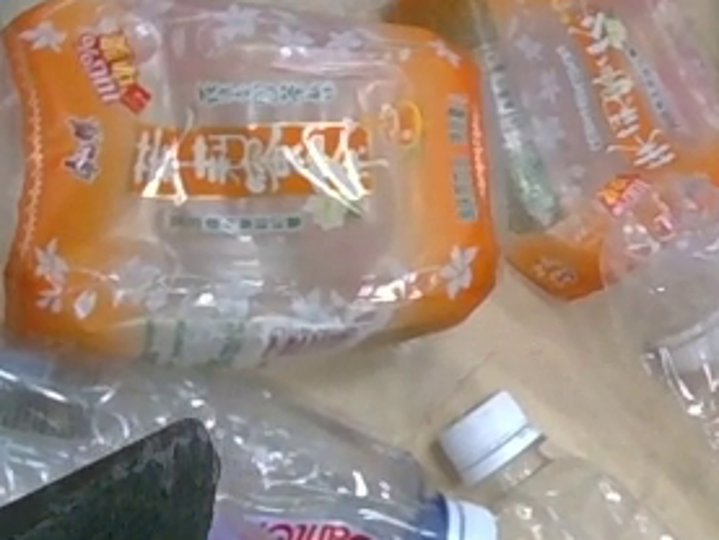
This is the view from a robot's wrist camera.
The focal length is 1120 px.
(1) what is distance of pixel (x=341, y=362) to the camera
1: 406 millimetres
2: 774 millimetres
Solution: 1: 406 millimetres
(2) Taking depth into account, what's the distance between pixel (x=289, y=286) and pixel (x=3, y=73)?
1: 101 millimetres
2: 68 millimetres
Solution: 1: 101 millimetres
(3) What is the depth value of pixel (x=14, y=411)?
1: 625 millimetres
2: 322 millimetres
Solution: 2: 322 millimetres
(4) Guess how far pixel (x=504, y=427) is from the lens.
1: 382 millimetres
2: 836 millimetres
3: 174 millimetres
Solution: 1: 382 millimetres
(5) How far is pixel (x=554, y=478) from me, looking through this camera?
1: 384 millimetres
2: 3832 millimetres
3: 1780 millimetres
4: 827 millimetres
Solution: 1: 384 millimetres
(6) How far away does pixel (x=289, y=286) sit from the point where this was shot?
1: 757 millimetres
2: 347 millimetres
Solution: 2: 347 millimetres
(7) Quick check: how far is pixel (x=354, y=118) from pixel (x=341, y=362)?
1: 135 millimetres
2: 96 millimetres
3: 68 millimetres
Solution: 2: 96 millimetres
